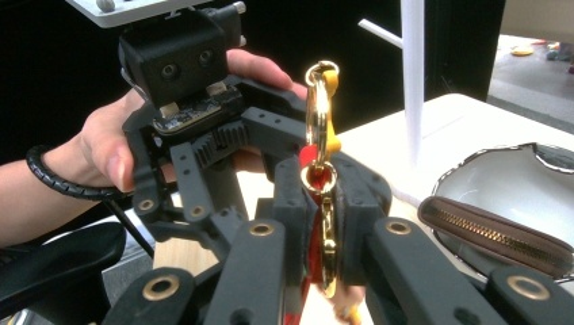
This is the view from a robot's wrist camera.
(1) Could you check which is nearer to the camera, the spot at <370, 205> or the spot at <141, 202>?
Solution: the spot at <370, 205>
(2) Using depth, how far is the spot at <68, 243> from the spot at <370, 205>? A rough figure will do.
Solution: 47 cm
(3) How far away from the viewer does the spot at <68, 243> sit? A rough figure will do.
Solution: 40 cm
